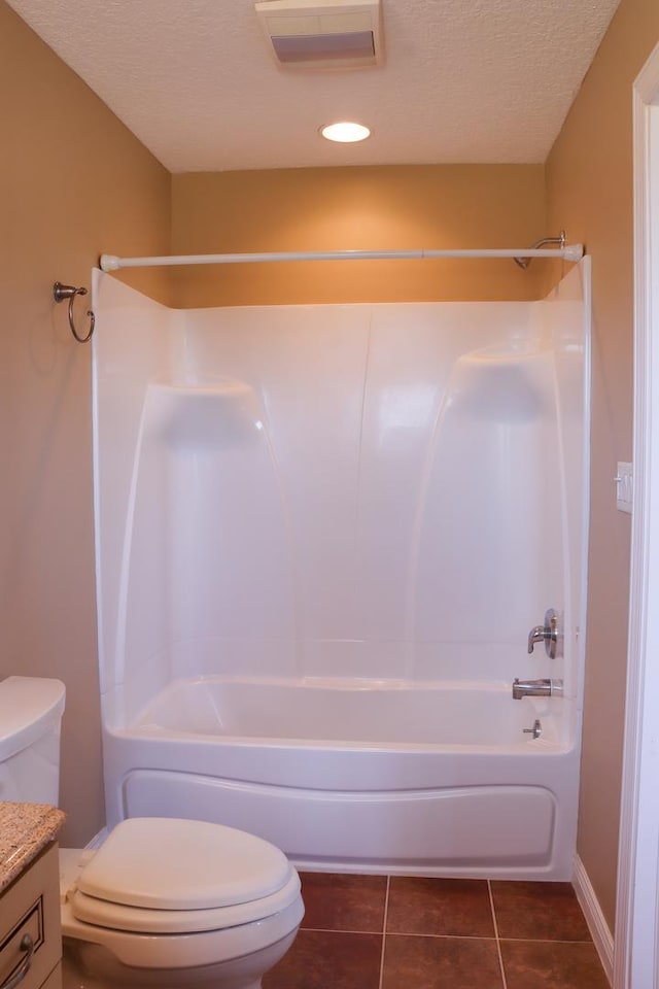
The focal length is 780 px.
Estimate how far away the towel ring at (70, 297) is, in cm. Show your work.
Edge pixels: (57, 281), (88, 342)
Real size ≈ 19.5 cm
Size in pixels = sqrt((88 - 57)^2 + (342 - 281)^2) = 68 px
Distance from the camera = focal length * real size / size in pixels = 780 * 19.5 / 68 = 223.7 cm
